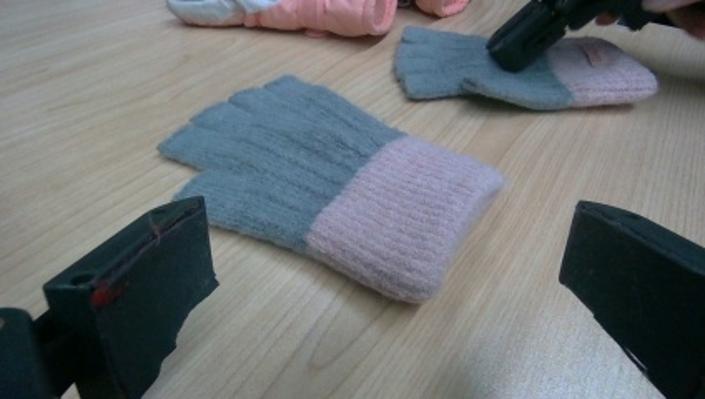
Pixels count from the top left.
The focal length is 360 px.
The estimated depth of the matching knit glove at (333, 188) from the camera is 0.155 metres.
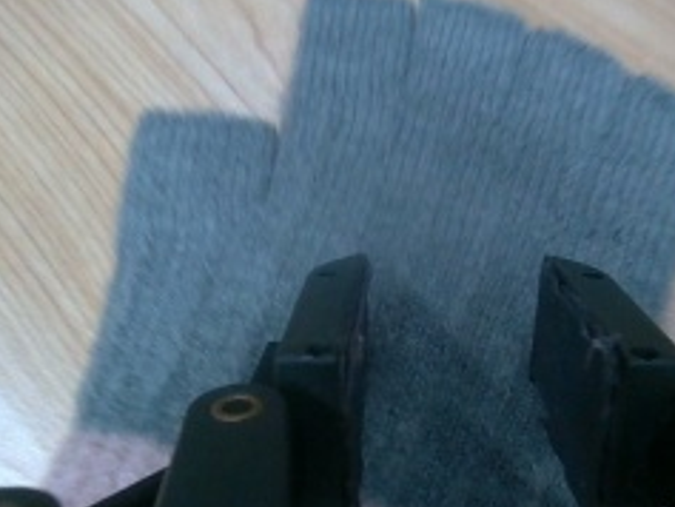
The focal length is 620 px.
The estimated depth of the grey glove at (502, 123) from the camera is 0.135 metres.
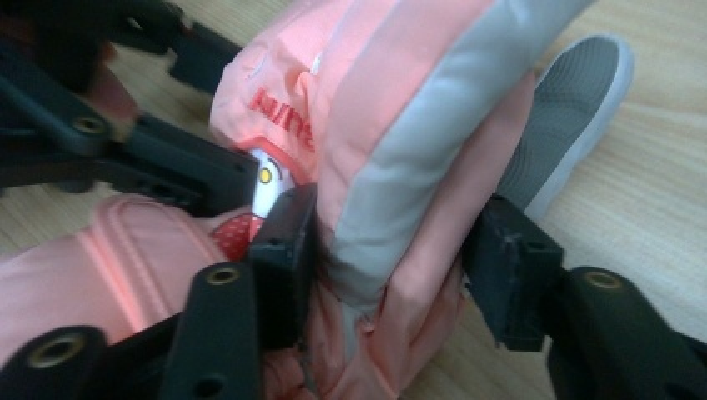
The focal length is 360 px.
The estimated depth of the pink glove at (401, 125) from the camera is 0.064 metres.
